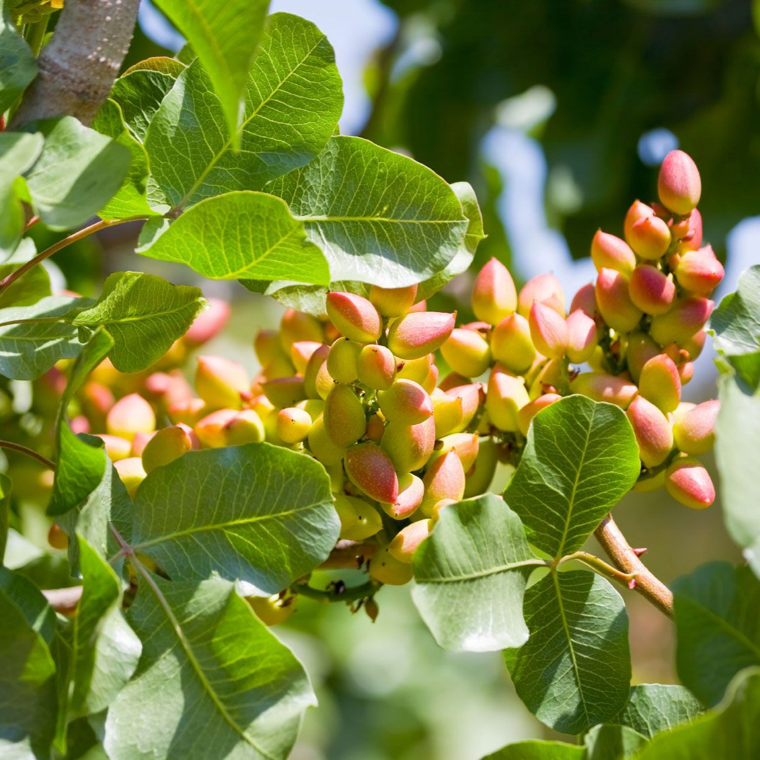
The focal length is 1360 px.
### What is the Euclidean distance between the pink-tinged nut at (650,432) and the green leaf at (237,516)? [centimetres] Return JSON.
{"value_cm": 13.5}

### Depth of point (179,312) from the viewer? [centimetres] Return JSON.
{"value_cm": 43.1}

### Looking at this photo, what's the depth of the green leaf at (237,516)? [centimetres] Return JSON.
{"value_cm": 40.3}

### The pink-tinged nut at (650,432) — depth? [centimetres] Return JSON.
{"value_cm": 43.7}

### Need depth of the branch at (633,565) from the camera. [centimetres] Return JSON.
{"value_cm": 43.2}

